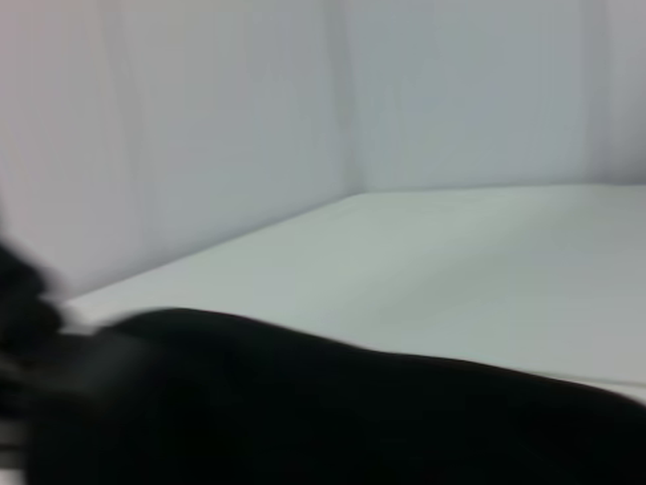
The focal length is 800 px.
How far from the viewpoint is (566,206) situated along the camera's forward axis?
984mm

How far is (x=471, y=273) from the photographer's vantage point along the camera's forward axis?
2.502 feet

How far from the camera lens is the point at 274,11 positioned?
3.644ft

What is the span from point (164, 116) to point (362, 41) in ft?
1.28

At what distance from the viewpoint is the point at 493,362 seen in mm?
535

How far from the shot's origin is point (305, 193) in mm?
1195

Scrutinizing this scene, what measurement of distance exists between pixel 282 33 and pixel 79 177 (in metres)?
0.37

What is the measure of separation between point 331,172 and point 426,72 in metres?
0.20

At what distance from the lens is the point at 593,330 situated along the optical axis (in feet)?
1.83

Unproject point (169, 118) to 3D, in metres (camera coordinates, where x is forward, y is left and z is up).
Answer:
(0.999, 0.188, 0.152)

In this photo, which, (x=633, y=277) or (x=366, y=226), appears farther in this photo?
(x=366, y=226)

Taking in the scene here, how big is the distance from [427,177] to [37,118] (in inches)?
23.47

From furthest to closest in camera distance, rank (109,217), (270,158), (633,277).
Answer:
(270,158), (109,217), (633,277)

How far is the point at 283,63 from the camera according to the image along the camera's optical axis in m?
1.14

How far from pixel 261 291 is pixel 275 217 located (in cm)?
33.9

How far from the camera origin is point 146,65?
3.170ft

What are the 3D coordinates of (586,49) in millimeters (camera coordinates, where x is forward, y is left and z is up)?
(1026, -337, 246)

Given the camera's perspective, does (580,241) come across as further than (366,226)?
No

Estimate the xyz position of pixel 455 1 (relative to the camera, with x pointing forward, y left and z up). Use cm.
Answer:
(112.7, -18.5, 33.6)

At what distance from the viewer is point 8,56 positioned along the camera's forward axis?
0.84 metres

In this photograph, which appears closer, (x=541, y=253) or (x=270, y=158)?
(x=541, y=253)

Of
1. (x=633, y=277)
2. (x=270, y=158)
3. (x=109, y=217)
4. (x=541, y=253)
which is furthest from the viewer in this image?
(x=270, y=158)

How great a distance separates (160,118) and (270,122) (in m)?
0.19
